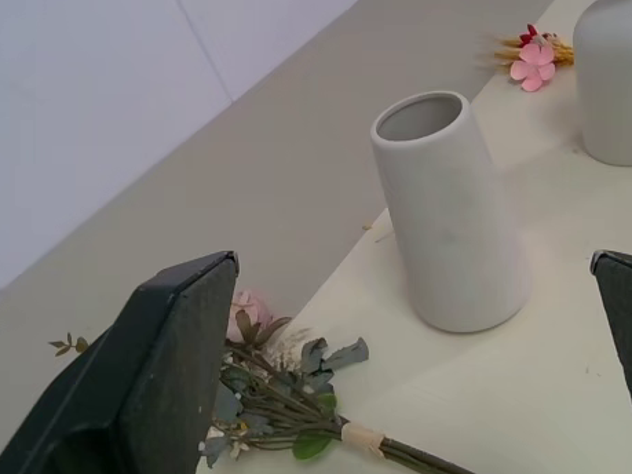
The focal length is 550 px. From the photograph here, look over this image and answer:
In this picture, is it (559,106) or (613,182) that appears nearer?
(613,182)

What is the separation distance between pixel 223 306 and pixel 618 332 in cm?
7.1

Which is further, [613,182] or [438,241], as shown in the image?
[613,182]

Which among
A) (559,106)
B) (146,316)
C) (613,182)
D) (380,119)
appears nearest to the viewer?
(146,316)

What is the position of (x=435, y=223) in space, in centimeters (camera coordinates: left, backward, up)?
(-6.5, -29.2, 0.7)

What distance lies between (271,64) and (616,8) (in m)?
0.61

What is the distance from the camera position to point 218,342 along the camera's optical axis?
0.304 feet

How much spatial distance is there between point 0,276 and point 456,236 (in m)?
0.57

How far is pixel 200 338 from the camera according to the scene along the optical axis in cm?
8.4

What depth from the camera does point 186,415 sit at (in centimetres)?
7.7

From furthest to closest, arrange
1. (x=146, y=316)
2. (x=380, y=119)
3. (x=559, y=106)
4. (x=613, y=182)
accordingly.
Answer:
1. (x=559, y=106)
2. (x=613, y=182)
3. (x=380, y=119)
4. (x=146, y=316)

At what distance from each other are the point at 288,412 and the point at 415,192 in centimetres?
15.1

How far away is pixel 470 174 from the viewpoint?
0.925 feet

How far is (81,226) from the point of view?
0.71m

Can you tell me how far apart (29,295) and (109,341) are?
0.63m

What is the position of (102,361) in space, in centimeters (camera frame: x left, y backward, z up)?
(2.6, -6.8, -1.5)

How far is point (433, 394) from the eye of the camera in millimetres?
320

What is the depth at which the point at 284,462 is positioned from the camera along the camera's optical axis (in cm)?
33.0

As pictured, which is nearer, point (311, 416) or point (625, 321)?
point (625, 321)

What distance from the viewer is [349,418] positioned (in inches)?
13.17

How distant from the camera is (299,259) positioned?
0.47 meters

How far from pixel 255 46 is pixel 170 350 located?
2.729 ft

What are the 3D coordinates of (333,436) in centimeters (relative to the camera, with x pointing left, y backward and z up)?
(-1.1, -31.7, -11.6)
